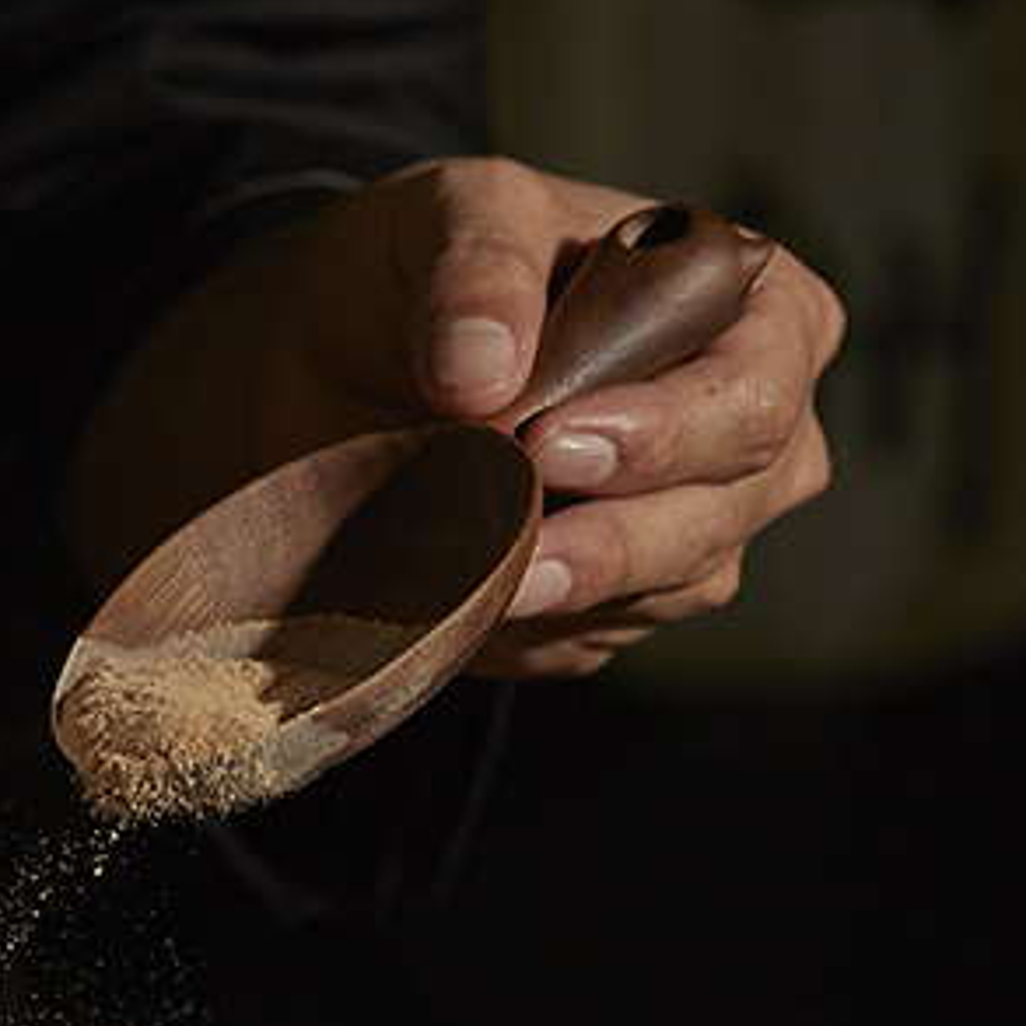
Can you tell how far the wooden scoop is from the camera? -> 85.0cm.
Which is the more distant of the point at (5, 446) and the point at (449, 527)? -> The point at (5, 446).
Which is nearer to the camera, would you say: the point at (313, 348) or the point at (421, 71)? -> The point at (313, 348).
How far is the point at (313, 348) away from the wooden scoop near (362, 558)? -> 8.9cm.
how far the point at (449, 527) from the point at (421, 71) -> 26.6cm.
